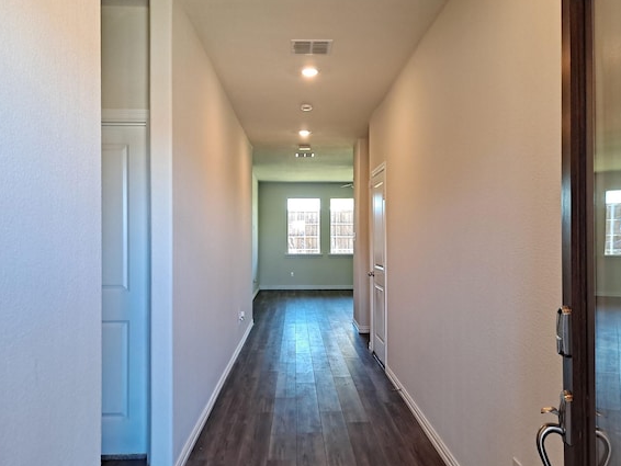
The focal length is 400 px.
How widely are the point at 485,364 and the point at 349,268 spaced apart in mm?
8246

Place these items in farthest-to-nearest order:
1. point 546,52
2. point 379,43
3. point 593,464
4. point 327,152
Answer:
point 327,152 → point 379,43 → point 546,52 → point 593,464

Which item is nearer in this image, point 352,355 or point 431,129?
point 431,129

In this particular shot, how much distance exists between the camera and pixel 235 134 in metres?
4.48

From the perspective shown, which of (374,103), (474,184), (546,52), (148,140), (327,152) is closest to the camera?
(546,52)

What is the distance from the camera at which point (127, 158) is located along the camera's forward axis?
2.38 m

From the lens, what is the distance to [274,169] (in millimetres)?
8174

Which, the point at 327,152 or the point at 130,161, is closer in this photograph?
the point at 130,161

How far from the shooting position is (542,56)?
139 cm

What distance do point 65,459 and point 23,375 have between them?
33 cm

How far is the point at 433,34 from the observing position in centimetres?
252

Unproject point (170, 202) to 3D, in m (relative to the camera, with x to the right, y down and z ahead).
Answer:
(-0.75, -0.17, 2.14)

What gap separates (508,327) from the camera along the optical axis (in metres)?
1.63

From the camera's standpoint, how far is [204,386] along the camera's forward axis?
2.93m

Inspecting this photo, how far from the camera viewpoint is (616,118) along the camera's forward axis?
83cm

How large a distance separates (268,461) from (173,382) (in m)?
0.78

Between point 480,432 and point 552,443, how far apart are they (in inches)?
23.5

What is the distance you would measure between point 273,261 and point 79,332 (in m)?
8.93

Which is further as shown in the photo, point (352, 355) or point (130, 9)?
point (352, 355)

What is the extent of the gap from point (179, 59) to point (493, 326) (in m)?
2.16

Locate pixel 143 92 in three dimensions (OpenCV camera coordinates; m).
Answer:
(-0.98, -0.82, 2.34)

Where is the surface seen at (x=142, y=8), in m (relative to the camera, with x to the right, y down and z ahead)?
(-0.98, -1.31, 2.31)

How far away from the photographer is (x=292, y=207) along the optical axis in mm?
10103
